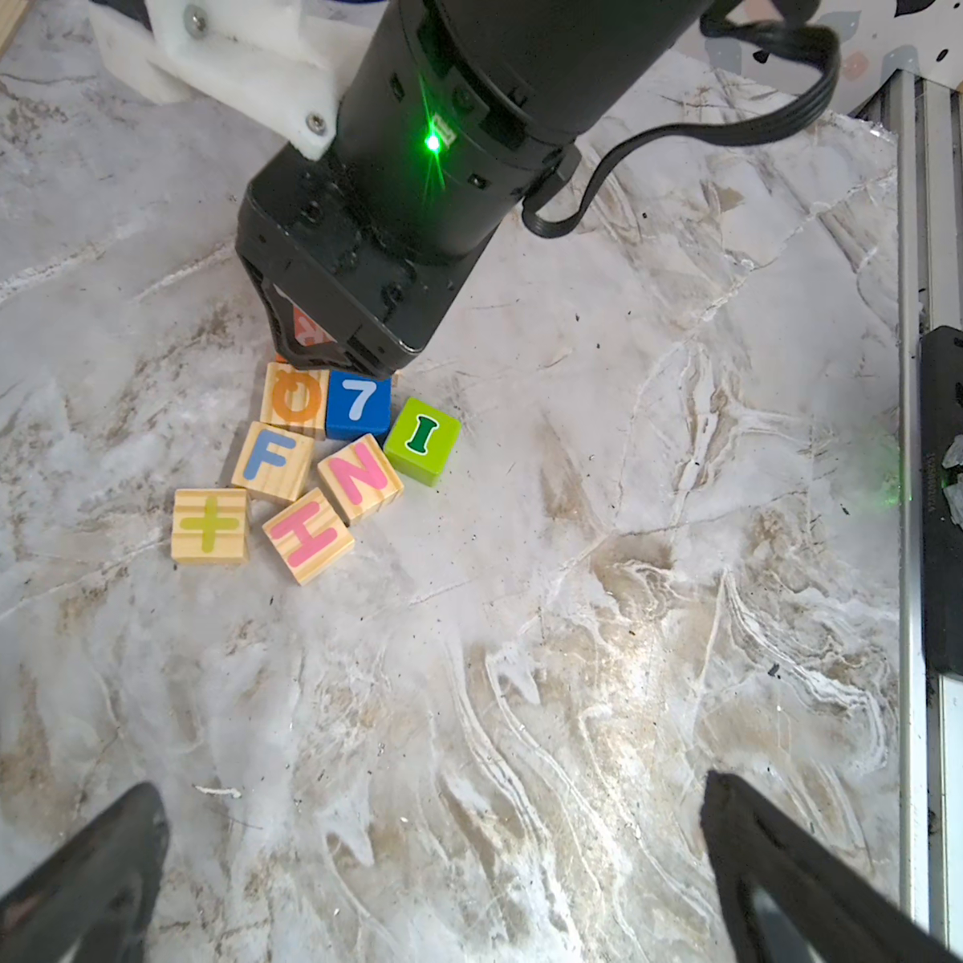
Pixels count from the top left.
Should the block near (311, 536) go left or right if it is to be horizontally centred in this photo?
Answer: Right.
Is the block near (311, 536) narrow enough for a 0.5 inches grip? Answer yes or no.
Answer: No.
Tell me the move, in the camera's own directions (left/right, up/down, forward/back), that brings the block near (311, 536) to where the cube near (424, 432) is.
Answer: Right: 1.9 inches, up: 1.7 inches and forward: 0.6 inches.
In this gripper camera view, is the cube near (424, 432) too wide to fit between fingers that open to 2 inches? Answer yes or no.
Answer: No.
